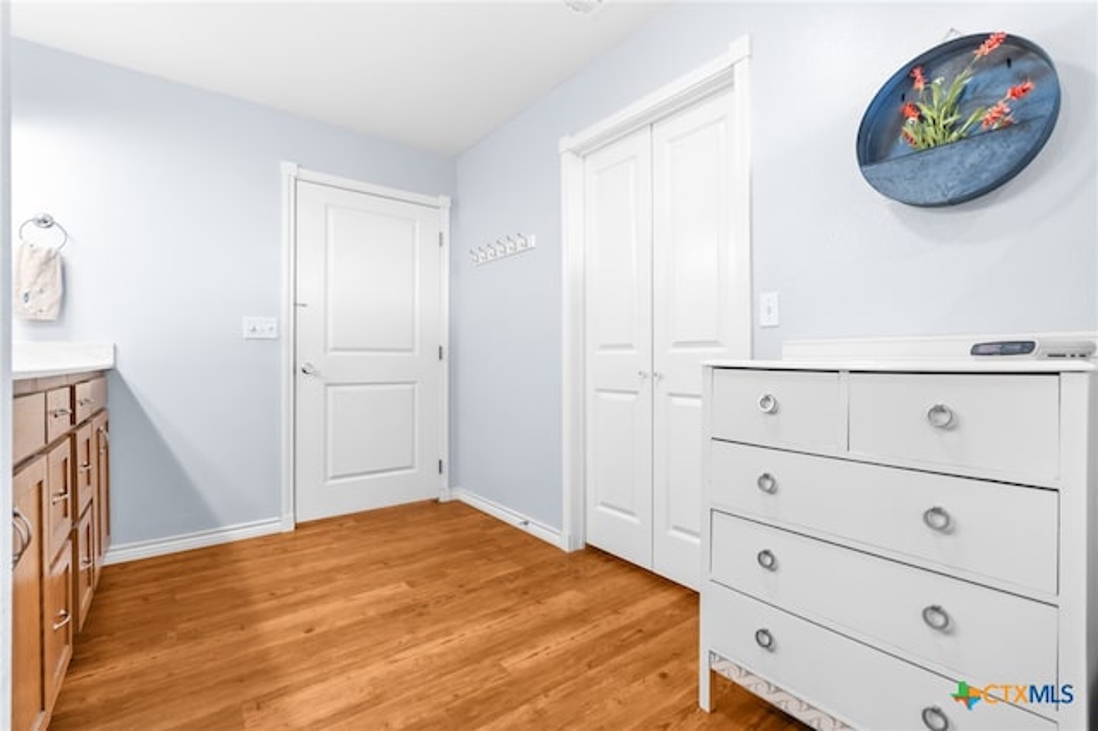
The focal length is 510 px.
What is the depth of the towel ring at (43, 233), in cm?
231.1
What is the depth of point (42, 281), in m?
2.258
